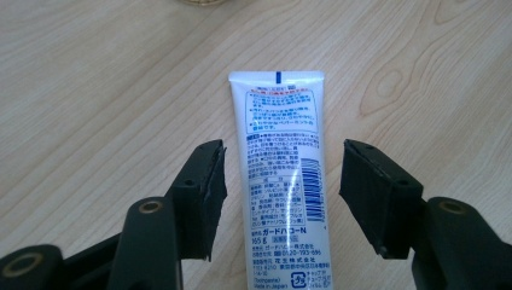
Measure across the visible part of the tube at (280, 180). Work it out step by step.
Real span ~ 4.2 cm
Opposite edges: (243, 182), (324, 178)
Apparent span = sqrt((324 - 243)**2 + (182 - 178)**2) = 81 px
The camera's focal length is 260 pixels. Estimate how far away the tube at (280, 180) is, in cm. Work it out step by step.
Distance = focal length * real span / apparent span = 260 * 4.2 / 81 = 13.5 cm
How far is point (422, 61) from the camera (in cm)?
18.3
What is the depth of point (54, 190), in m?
0.16
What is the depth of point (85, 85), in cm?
17.8
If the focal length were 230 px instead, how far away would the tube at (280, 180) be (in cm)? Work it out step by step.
Distance = focal length * real span / apparent span = 230 * 4.2 / 81 = 11.9 cm
